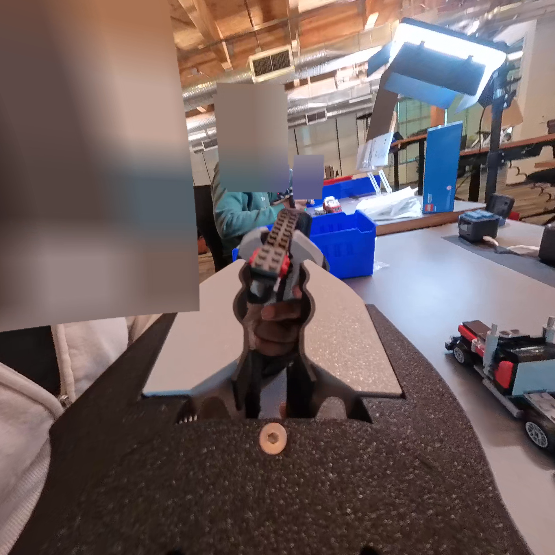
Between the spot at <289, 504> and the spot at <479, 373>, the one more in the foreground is the spot at <289, 504>.
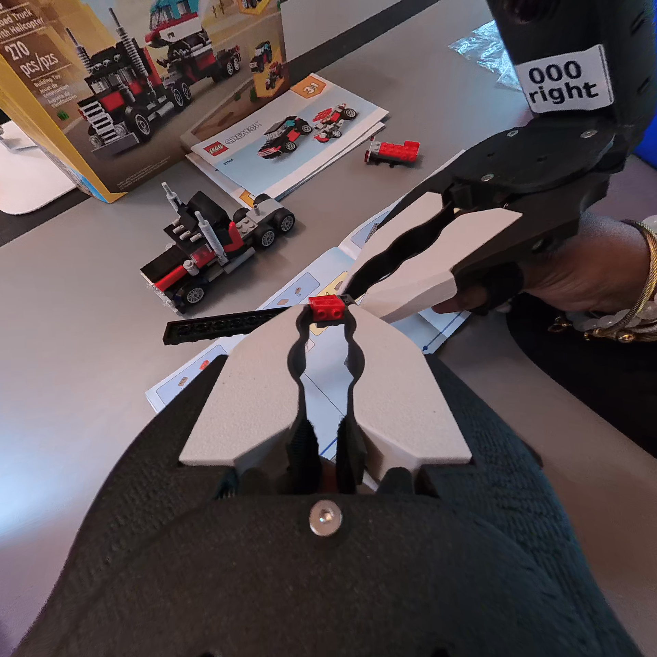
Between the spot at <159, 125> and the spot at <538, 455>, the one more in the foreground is the spot at <538, 455>.
